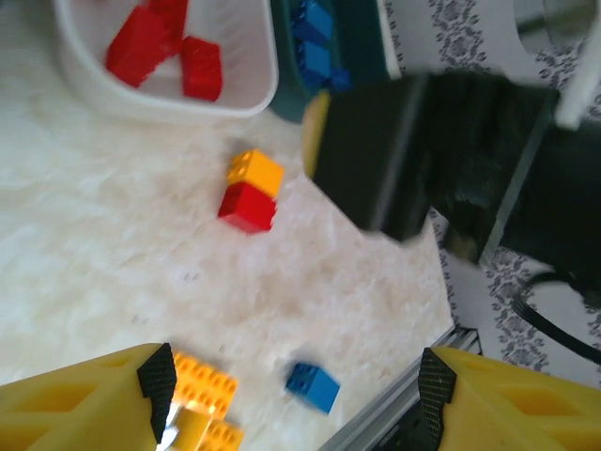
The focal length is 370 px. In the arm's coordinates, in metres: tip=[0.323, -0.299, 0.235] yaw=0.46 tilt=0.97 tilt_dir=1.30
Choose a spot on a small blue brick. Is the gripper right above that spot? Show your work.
Small blue brick: at (312, 56)
Where the gripper would land: (69, 325)
Offset right in the picture ~ 0.191 m
Offset up in the picture ~ 0.282 m
Picture right, in the arm's axes = (cos(yaw), sin(yaw)) = (cos(0.46), sin(0.46)) = (0.896, 0.444)
Picture up, in the arm's axes = (-sin(yaw), cos(yaw)) = (-0.444, 0.896)
Move = offset right * picture right + offset up * picture up = 0.191 * (0.896, 0.444) + 0.282 * (-0.444, 0.896) = (0.046, 0.337) m
New position = tip + move = (0.323, -0.299) + (0.046, 0.337) = (0.369, 0.038) m
Length of the move = sqrt(0.046**2 + 0.337**2) = 0.340 m
Lined up (within 0.02 m)? 0.340 >= 0.02, so no
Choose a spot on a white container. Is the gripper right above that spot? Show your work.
White container: at (237, 23)
Where the gripper would land: (69, 325)
Offset right in the picture ~ 0.097 m
Offset up in the picture ~ 0.271 m
Picture right, in the arm's axes = (cos(yaw), sin(yaw)) = (cos(0.46), sin(0.46)) = (0.896, 0.444)
Picture up, in the arm's axes = (-sin(yaw), cos(yaw)) = (-0.444, 0.896)
Move = offset right * picture right + offset up * picture up = 0.097 * (0.896, 0.444) + 0.271 * (-0.444, 0.896) = (-0.033, 0.286) m
New position = tip + move = (0.323, -0.299) + (-0.033, 0.286) = (0.290, -0.013) m
Length of the move = sqrt((-0.033)**2 + 0.286**2) = 0.288 m
Lined up (within 0.02 m)? 0.288 >= 0.02, so no
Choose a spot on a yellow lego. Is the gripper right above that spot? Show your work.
Yellow lego: at (254, 168)
Where the gripper would land: (69, 325)
Offset right in the picture ~ 0.123 m
Offset up in the picture ~ 0.136 m
Picture right, in the arm's axes = (cos(yaw), sin(yaw)) = (cos(0.46), sin(0.46)) = (0.896, 0.444)
Picture up, in the arm's axes = (-sin(yaw), cos(yaw)) = (-0.444, 0.896)
Move = offset right * picture right + offset up * picture up = 0.123 * (0.896, 0.444) + 0.136 * (-0.444, 0.896) = (0.050, 0.176) m
New position = tip + move = (0.323, -0.299) + (0.050, 0.176) = (0.373, -0.123) m
Length of the move = sqrt(0.050**2 + 0.176**2) = 0.183 m
Lined up (within 0.02 m)? 0.183 >= 0.02, so no
